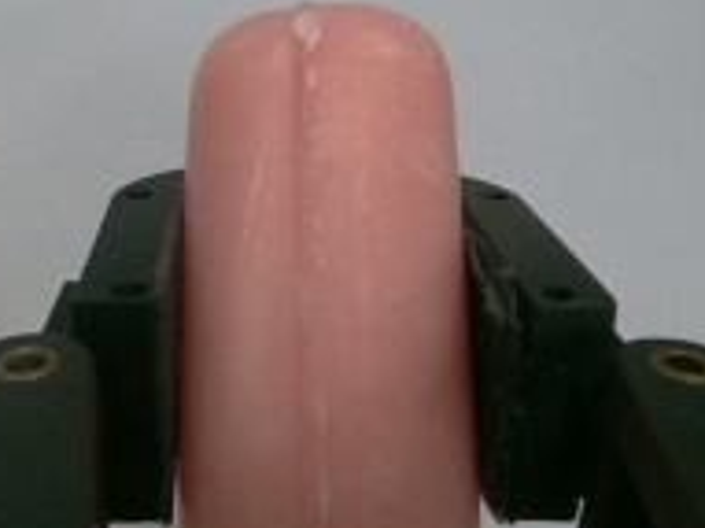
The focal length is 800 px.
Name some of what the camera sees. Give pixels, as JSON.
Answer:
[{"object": "pink sausage-shaped cylinder", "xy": [319, 352]}]

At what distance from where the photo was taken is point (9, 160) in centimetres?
20.1

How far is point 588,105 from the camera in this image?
25.0 cm

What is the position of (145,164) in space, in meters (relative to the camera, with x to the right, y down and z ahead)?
(-0.056, -0.027, 0.210)

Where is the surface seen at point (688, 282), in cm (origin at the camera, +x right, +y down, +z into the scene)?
(9.2, 0.5, 23.5)

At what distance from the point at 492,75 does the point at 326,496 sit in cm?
19.8

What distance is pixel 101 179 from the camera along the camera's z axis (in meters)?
0.205

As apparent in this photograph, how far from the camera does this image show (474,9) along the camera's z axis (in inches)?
9.99

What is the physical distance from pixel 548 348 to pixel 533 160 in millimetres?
173

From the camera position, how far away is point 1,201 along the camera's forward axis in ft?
0.645

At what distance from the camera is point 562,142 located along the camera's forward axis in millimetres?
243

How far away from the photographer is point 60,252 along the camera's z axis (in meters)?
0.195

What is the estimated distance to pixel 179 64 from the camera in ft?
0.732
